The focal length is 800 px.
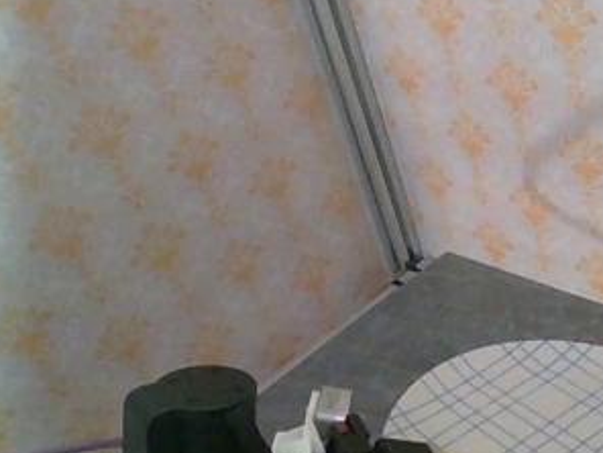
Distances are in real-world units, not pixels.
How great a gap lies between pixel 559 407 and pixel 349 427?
18.5 cm

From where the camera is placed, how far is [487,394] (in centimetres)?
61.8

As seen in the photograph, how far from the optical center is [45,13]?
28.01 inches

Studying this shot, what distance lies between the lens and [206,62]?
79.6 cm

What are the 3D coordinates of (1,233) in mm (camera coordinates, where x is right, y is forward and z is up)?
(-249, 727, -8)

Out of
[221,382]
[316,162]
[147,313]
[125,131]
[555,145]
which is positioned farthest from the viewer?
[316,162]

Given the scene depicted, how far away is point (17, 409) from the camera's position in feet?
2.511

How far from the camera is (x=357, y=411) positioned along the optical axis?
737 mm

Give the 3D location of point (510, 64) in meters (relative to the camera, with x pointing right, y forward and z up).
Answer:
(0.183, 0.694, 0.143)

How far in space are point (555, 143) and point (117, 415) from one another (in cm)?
50.1

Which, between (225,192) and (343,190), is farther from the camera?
(343,190)

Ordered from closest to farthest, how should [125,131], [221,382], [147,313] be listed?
[221,382]
[125,131]
[147,313]

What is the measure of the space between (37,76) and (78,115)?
4.4 centimetres

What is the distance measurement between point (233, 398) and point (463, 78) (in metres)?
0.432

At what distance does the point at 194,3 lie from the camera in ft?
2.548

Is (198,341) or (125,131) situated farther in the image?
(198,341)

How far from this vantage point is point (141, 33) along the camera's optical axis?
0.757m

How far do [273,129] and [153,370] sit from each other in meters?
0.273

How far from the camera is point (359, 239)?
0.946m

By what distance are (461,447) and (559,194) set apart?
27.5cm

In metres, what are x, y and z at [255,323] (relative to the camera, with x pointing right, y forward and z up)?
(-0.048, 0.891, -0.107)

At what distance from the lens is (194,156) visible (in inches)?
31.90

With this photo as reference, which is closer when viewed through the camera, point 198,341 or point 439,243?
point 198,341
